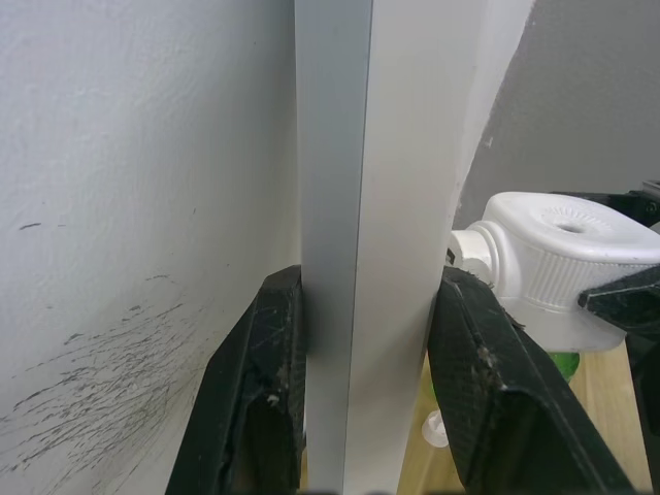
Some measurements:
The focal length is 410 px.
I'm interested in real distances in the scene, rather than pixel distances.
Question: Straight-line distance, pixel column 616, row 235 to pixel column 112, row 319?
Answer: ~14.5 cm

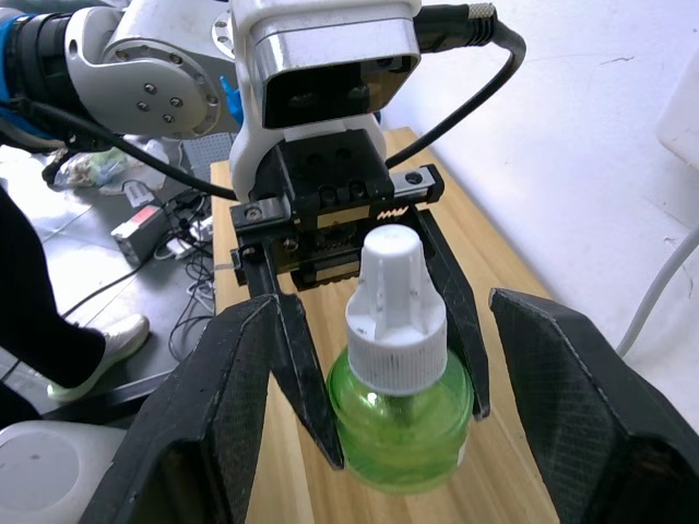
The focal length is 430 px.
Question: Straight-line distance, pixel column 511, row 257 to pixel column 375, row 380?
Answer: ~34.7 cm

